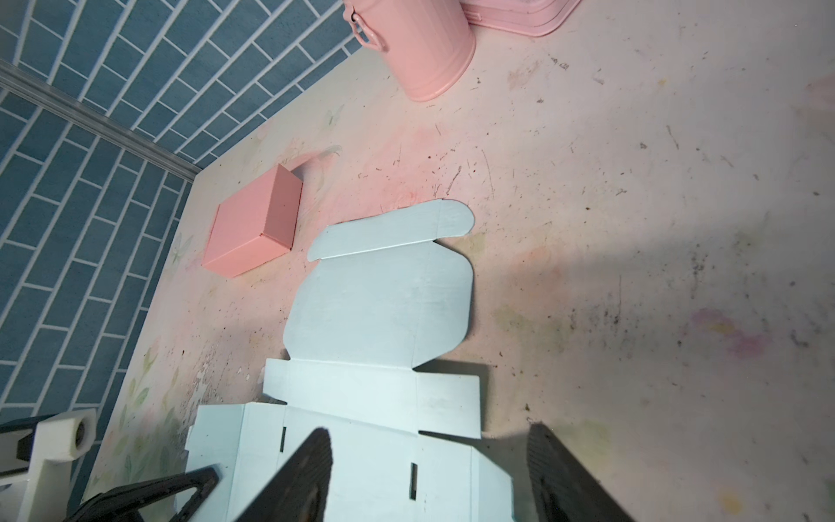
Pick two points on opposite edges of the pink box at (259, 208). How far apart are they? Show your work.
Real span ~ 14.5 cm
Edge pixels: (241, 273), (271, 170)
Apparent span = sqrt((271 - 241)**2 + (273 - 170)**2) = 107 px
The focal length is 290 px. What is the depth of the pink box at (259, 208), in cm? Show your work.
Distance = focal length * real span / apparent span = 290 * 14.5 / 107 = 39.3 cm
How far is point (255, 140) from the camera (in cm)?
59.3
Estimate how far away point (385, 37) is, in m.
0.27
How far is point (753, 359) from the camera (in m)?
0.14
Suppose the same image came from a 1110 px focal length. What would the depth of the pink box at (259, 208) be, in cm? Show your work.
Distance = focal length * real span / apparent span = 1110 * 14.5 / 107 = 150.4 cm
